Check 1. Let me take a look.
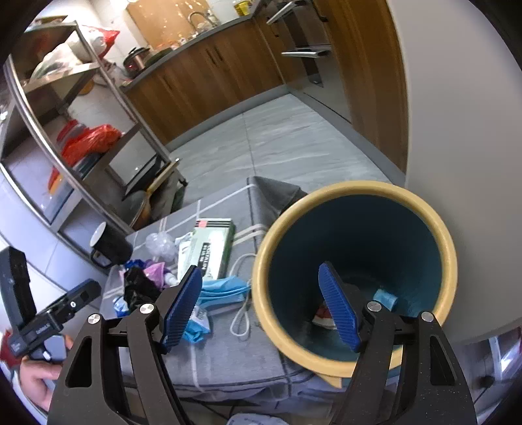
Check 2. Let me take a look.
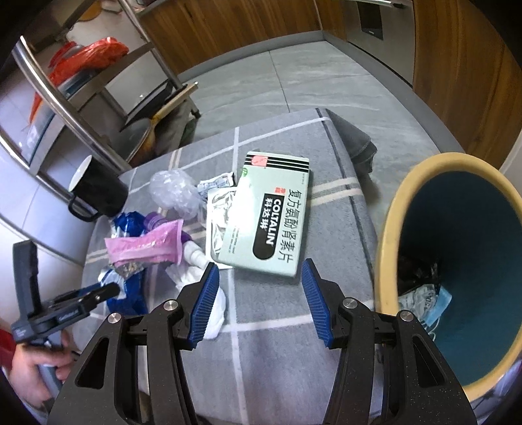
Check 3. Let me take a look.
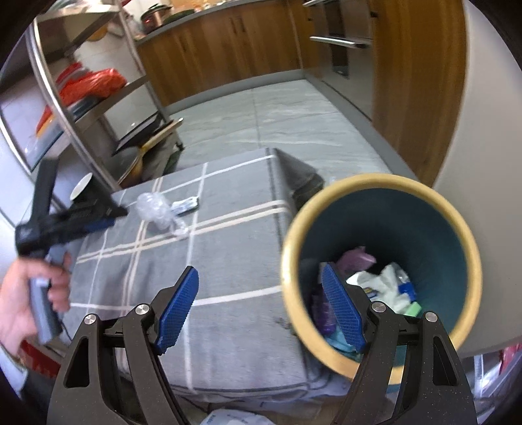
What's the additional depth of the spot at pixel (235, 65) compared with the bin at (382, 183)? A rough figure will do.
99 cm
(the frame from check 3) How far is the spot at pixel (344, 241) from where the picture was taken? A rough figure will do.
32 cm
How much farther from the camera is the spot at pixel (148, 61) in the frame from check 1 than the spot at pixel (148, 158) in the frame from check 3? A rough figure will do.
34 cm
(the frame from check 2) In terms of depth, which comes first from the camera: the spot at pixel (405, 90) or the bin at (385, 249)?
the bin at (385, 249)
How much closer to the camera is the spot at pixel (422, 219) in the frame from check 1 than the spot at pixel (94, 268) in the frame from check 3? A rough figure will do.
10 cm
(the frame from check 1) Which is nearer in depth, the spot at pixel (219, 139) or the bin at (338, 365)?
the bin at (338, 365)
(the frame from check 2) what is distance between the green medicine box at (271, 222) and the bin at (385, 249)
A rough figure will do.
10 cm
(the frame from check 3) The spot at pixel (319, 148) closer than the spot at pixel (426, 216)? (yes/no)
no
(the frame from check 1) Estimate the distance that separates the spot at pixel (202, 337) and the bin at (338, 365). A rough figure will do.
19 cm
